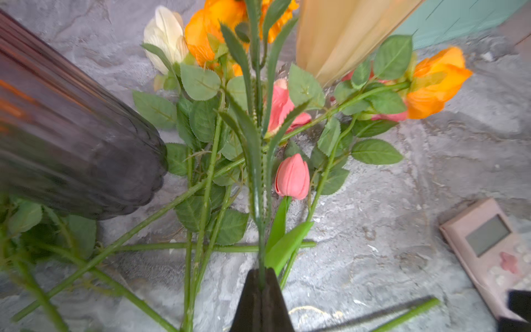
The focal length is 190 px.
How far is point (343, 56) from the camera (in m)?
0.15
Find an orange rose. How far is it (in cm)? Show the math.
Location: (441, 74)
Opposite edges: (415, 67), (451, 98)
Span in the image = √((451 − 415)² + (98 − 67)²) = 48 px
Actual span ≈ 5.5 cm
Depth = focal length × actual span / span in the image = 190 × 5.5 / 48 = 21.8 cm
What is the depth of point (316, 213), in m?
0.21
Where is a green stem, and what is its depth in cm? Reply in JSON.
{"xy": [432, 302], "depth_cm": 19.4}
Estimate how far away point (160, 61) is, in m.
0.21
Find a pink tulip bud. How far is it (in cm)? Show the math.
Location: (292, 180)
Opposite edges: (289, 195), (297, 153)
Span in the image = √((297 − 289)² + (195 − 153)²) = 43 px
Actual span ≈ 4.2 cm
Depth = focal length × actual span / span in the image = 190 × 4.2 / 43 = 18.6 cm
